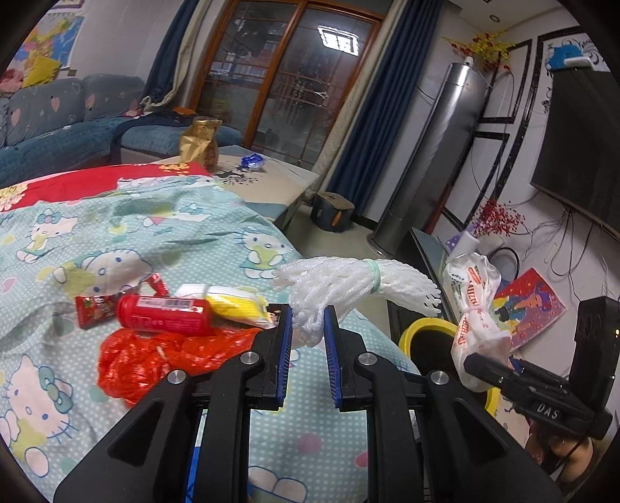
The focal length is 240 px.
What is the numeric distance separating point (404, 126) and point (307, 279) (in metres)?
2.21

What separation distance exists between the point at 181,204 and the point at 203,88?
268.6 centimetres

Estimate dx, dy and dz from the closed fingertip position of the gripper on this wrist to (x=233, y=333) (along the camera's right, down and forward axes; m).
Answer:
(-0.066, 0.035, 0.063)

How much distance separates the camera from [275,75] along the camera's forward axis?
1918 mm

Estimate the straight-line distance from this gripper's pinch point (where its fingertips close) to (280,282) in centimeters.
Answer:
2.9

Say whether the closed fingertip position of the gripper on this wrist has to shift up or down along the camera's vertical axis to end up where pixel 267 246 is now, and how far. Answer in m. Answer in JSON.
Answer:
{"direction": "up", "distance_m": 0.046}

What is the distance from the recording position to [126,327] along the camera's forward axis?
16.6 cm

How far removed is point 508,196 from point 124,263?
1594 millimetres

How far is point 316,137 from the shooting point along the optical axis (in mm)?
2225

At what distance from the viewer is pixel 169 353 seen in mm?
143

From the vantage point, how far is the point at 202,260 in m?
0.29

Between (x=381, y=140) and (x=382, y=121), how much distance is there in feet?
0.57

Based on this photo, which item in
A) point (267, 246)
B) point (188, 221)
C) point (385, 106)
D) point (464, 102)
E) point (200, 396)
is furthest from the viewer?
point (385, 106)

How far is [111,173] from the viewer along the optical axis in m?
0.39

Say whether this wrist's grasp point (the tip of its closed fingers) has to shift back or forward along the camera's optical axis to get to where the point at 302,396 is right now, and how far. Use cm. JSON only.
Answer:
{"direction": "forward", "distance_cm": 6.0}

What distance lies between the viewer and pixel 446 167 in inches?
61.84

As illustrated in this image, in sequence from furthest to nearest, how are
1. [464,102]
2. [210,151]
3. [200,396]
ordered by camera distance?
[464,102], [210,151], [200,396]

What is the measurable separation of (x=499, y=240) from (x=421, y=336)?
95.8cm

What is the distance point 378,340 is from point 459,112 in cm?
190.4

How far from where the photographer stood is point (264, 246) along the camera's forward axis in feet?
1.17

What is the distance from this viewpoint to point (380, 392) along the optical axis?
0.06 meters

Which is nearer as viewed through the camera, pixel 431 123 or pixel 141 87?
pixel 431 123

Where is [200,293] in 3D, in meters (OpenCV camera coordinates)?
(-0.104, 0.037, 0.210)

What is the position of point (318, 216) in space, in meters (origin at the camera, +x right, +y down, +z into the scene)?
(0.079, -0.309, 1.918)

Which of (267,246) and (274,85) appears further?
(274,85)

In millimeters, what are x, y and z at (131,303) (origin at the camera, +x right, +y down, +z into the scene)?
(-163, 46, 172)

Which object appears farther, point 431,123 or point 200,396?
point 431,123
